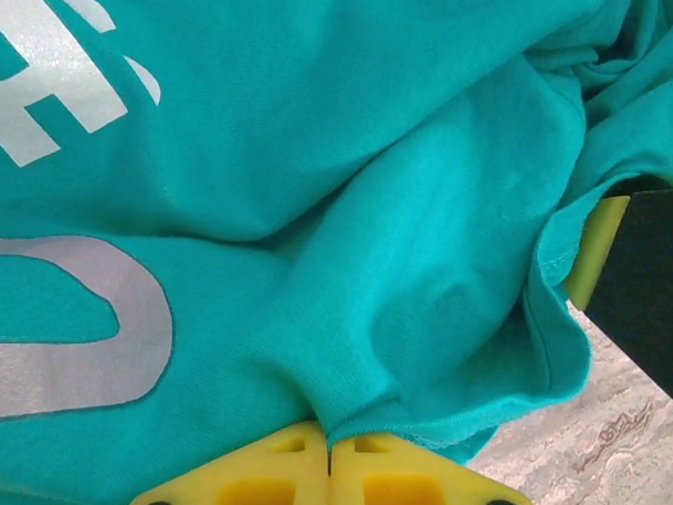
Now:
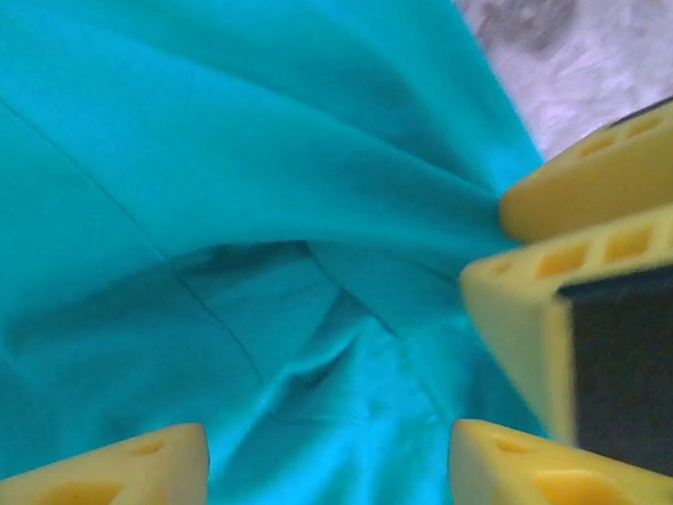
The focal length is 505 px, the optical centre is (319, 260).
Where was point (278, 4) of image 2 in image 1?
out of view
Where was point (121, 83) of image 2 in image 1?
out of view
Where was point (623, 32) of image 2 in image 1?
out of view
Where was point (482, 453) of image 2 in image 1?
on the gripper
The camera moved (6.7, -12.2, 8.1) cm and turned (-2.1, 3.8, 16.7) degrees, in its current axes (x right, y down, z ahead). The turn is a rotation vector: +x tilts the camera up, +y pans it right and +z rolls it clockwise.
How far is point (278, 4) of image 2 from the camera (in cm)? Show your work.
Match in image 1: out of view, so can't triangulate
Estimated depth ≈ 17.4 cm
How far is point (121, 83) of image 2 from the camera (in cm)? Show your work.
Match in image 1: out of view, so can't triangulate
Estimated depth ≈ 14.3 cm
